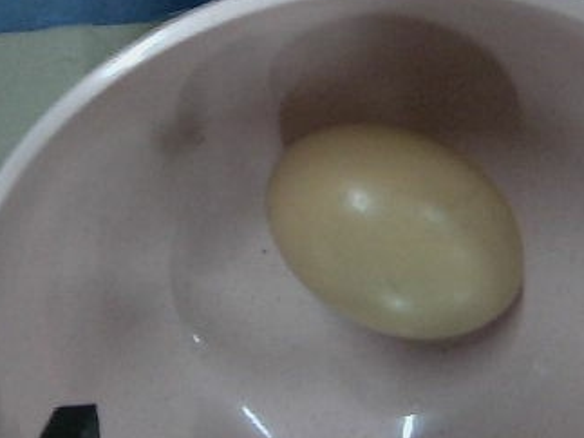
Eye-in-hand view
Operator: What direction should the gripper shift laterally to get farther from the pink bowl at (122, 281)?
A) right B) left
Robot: A
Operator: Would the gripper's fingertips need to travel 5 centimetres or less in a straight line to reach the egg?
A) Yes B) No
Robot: A
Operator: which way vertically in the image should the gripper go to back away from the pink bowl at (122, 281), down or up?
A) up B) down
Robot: B
